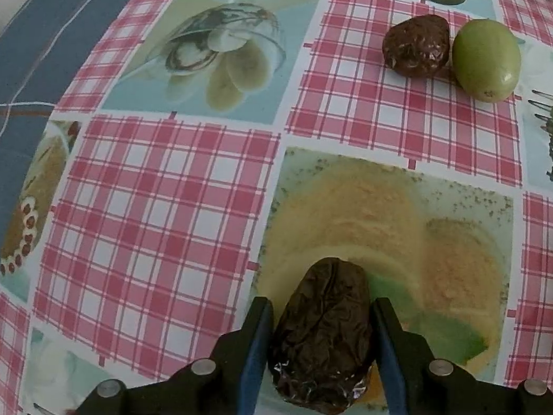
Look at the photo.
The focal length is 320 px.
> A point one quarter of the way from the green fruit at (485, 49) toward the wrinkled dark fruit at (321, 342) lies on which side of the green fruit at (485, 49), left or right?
left
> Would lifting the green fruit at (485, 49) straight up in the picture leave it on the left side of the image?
no
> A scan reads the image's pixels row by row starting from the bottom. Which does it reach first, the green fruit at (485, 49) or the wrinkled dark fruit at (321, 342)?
the wrinkled dark fruit
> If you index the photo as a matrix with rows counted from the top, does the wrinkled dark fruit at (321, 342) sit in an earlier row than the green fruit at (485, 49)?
no
